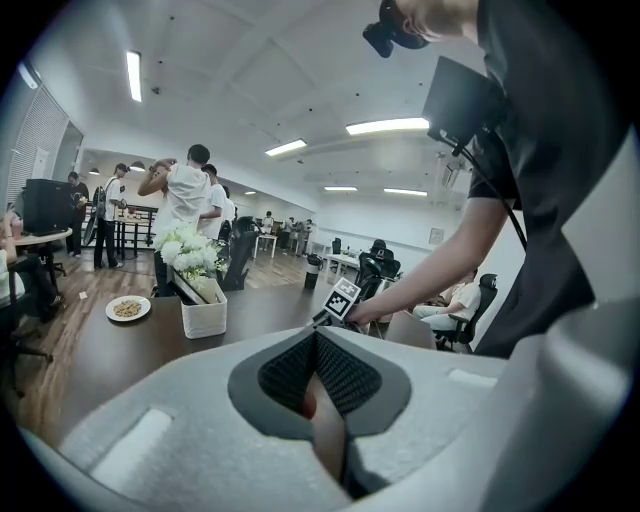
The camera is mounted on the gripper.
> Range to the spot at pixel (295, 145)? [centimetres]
The camera is 277.5 cm from the spot at pixel (295, 145).
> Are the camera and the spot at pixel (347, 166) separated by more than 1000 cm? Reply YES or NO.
NO.
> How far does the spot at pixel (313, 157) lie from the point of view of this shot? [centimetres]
The camera is 417.6 cm from the spot at pixel (313, 157).
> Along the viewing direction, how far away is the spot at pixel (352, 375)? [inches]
Approximately 2.4 in.
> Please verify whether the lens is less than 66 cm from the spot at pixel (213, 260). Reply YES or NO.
YES.
